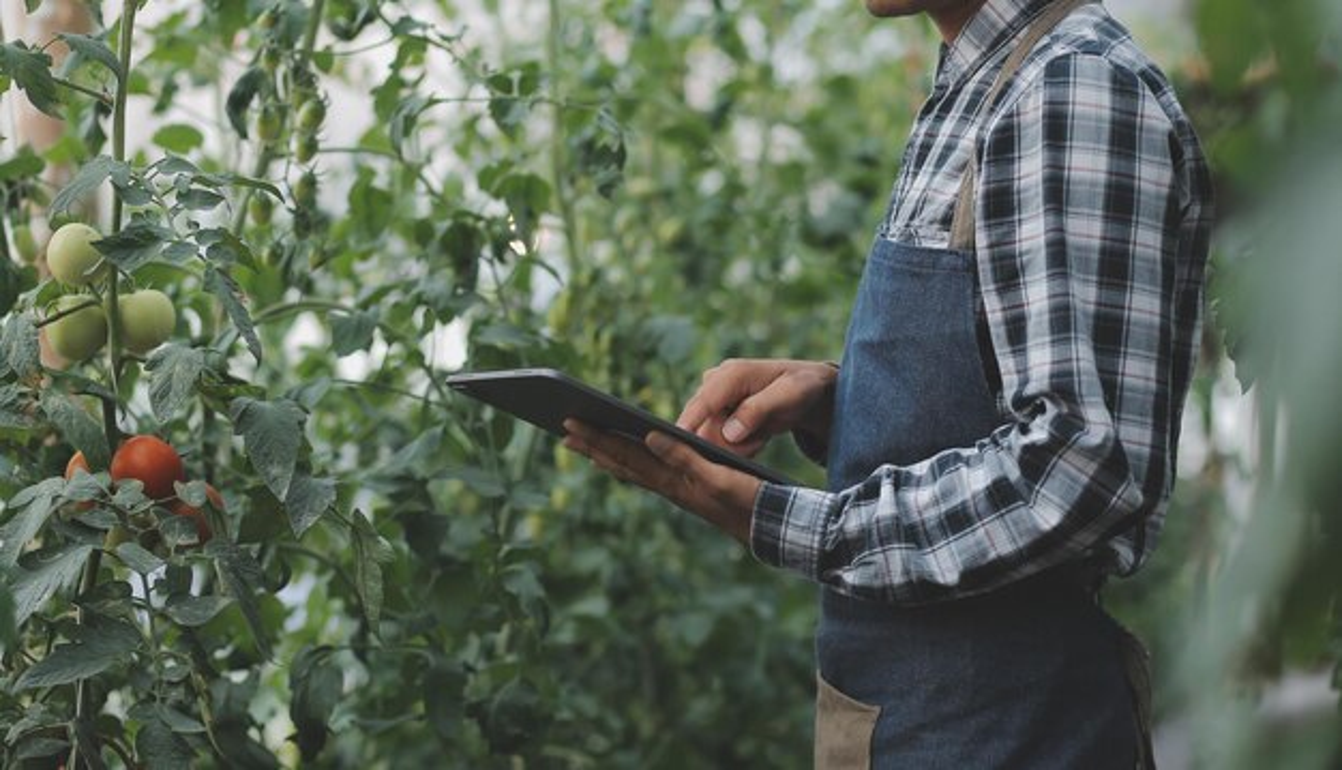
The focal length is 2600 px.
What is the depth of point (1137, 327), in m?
1.652
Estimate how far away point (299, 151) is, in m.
2.269
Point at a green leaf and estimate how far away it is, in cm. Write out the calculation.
Location: (84, 653)
Endpoints: (16, 687), (133, 627)
Apparent size = √((133 - 16)² + (687 - 627)²) = 131 px
Real size ≈ 9.1 cm
Distance = focal length × real size / apparent size = 2600 × 9.1 / 131 = 180.6 cm
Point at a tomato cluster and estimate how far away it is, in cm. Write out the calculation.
Location: (153, 479)
Endpoints: (76, 453), (221, 511)
Apparent size = √((221 - 76)² + (511 - 453)²) = 156 px
Real size ≈ 11.3 cm
Distance = focal length × real size / apparent size = 2600 × 11.3 / 156 = 188.3 cm
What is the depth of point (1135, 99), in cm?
166.2
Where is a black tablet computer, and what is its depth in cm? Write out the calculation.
Location: (586, 408)
Endpoints: (449, 378), (787, 481)
Apparent size = √((787 - 449)² + (481 - 378)²) = 353 px
Real size ≈ 24.1 cm
Distance = focal length × real size / apparent size = 2600 × 24.1 / 353 = 177.5 cm
